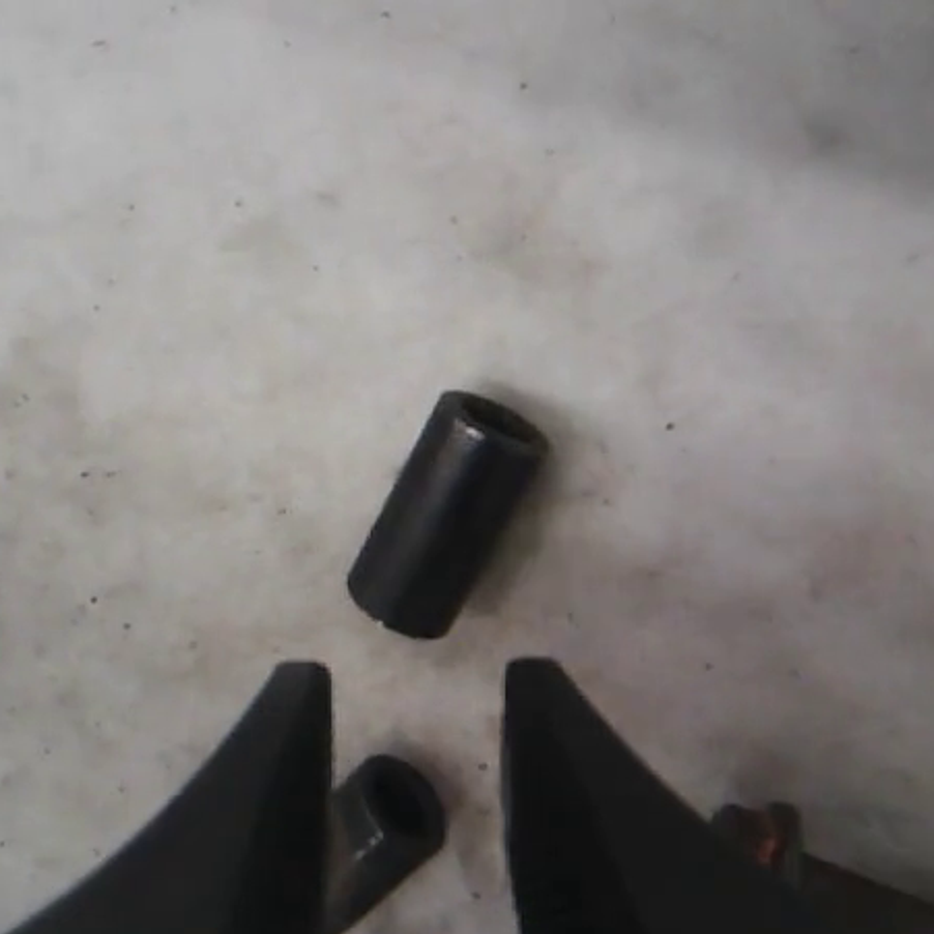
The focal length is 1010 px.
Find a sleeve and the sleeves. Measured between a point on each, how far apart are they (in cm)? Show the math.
Sleeve: pixel (382, 814), depth ≈ 15.6 cm
Sleeves: pixel (450, 512), depth ≈ 14.2 cm
Difference across the image ≈ 4.8 cm
Depth difference = 15.6 - 14.2 = 1.4 cm
Total distance = √(difference across the image² + depth difference²) = √(4.8² + 1.4²) = 5.0 cm
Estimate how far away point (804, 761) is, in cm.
14.8
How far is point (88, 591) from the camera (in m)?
0.183
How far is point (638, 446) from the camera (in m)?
0.148
